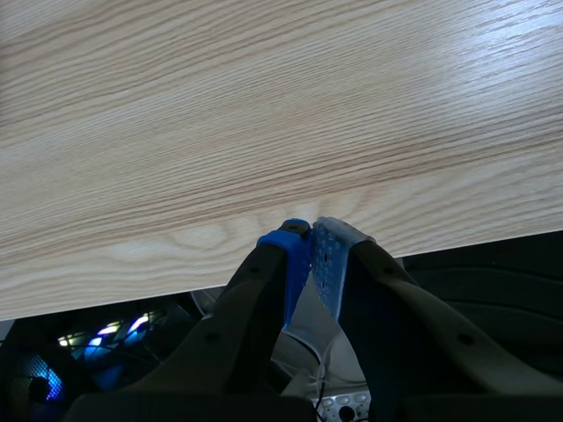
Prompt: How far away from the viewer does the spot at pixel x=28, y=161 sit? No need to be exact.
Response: 239 mm.

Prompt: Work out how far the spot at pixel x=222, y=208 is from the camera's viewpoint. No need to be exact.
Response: 191 mm.

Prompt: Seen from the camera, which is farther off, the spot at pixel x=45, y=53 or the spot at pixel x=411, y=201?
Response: The spot at pixel x=45, y=53.

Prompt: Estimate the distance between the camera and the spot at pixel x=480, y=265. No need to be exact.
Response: 328 mm.

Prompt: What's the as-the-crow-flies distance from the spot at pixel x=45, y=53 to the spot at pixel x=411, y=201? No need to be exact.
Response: 264 mm.

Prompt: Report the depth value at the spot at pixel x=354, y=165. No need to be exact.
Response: 171 mm.

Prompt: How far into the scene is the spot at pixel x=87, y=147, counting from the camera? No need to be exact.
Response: 223 mm.

